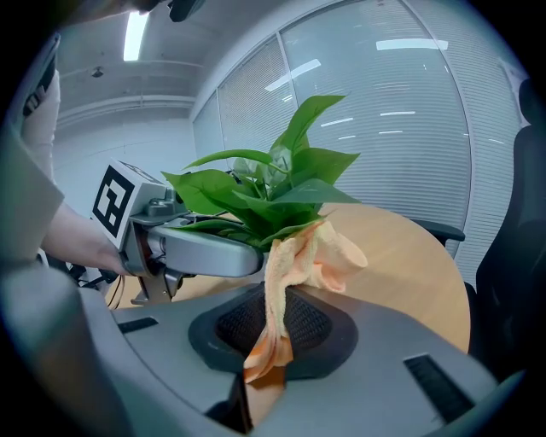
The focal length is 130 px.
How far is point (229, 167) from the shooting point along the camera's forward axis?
1.556 m

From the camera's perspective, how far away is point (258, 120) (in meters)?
1.050

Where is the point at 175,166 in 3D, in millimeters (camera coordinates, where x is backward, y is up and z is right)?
(-2026, 996, -1904)

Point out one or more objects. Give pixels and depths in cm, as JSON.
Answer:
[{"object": "peach cloth", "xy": [286, 272], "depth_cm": 9.9}]

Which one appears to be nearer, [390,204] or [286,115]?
[390,204]

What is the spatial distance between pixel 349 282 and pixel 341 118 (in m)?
0.933

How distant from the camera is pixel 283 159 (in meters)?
0.115

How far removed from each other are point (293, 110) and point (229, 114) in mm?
919

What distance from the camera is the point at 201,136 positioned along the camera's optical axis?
1847 mm

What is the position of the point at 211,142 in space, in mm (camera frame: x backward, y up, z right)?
(-1690, 1156, -964)

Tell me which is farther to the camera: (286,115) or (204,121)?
(204,121)

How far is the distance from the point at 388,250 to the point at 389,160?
2.203ft

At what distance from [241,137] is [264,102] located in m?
0.451

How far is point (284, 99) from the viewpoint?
82.0cm

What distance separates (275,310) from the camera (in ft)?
0.301

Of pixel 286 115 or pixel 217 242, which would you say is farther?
pixel 286 115

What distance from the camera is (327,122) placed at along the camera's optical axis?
28.11 inches

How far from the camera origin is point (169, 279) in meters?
0.104
